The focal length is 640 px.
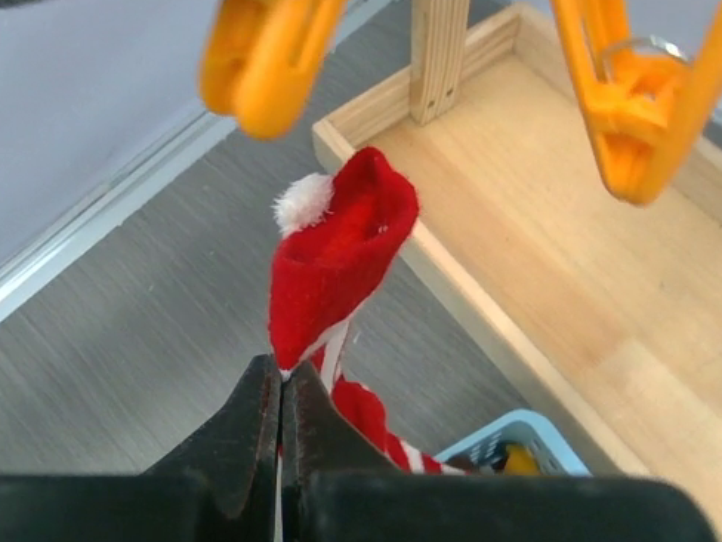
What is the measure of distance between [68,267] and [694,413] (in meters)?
0.53

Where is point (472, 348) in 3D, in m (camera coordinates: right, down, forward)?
(0.087, 0.062, 0.518)

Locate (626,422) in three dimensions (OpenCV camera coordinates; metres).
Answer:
(0.191, 0.111, 0.482)

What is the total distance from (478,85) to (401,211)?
52.6 cm

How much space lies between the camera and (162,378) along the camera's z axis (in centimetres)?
51.9

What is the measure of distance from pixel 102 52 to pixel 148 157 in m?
0.11

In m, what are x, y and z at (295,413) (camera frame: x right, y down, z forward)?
(-0.011, 0.024, 0.104)

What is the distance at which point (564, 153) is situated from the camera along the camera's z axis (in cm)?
59.4

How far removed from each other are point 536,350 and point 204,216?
1.036ft

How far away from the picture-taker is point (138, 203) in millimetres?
603

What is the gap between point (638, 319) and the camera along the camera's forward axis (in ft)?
1.70

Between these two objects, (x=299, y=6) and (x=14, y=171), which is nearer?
(x=299, y=6)

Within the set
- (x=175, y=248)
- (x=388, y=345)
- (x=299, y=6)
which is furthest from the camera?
(x=175, y=248)

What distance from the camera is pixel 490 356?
509mm

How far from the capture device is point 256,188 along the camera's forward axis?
60.0cm

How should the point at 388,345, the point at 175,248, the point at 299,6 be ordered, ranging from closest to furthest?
the point at 299,6
the point at 388,345
the point at 175,248

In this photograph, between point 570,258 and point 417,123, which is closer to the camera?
point 570,258

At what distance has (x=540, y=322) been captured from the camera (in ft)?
1.71

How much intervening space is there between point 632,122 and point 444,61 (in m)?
0.48

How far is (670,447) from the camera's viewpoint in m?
0.47

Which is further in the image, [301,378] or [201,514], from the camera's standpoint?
[301,378]

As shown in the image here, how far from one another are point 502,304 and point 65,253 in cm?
39.9

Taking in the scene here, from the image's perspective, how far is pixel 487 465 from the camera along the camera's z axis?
1.371 feet
